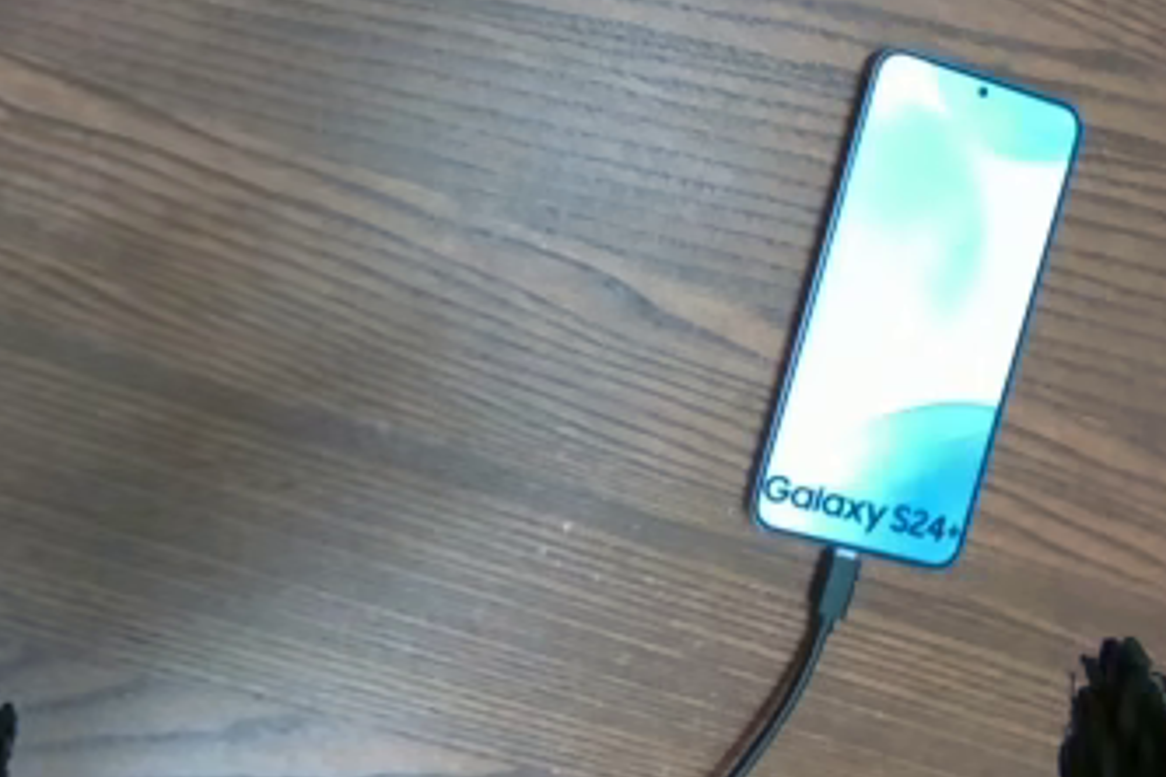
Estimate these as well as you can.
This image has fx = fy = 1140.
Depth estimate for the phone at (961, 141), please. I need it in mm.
361 millimeters
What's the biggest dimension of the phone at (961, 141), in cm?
16 centimeters
